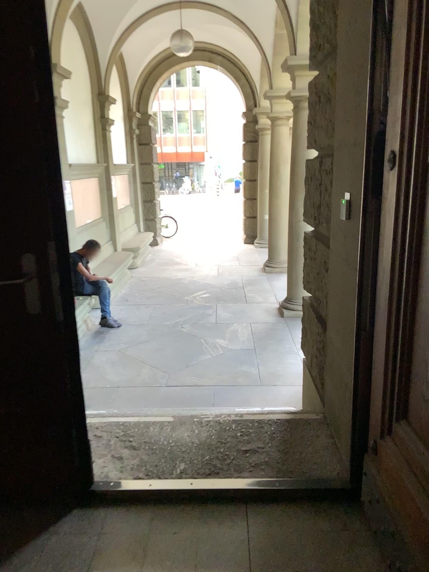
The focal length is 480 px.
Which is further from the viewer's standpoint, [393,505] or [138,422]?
[138,422]

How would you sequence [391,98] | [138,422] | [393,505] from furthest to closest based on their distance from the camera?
[138,422], [393,505], [391,98]

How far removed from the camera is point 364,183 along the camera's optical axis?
6.14ft

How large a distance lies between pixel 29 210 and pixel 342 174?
1.60 metres

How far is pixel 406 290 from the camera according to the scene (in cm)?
153

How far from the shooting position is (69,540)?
1.89 m

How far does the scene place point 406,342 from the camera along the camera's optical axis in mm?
1552

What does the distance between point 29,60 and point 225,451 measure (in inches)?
75.5

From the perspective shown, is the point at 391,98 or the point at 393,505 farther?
the point at 393,505

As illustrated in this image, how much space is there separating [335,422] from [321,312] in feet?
2.49

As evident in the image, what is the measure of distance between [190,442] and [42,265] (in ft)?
4.00

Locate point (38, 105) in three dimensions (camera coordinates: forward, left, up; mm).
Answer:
(1701, 628, 625)

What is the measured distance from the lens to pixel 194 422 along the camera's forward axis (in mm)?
2656

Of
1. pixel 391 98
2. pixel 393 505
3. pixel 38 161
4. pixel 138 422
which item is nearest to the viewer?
pixel 391 98

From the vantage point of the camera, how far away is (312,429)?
2.56 meters

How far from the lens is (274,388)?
4621 millimetres

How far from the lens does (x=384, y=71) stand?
5.35 feet

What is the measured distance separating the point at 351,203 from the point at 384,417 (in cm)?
91

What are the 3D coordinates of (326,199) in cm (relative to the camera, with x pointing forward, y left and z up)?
(280, -66, 48)

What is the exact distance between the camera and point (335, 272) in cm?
241

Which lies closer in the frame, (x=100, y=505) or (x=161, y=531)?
(x=161, y=531)

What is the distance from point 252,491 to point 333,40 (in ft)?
7.71

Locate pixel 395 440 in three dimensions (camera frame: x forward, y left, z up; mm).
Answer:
(1606, -614, -542)
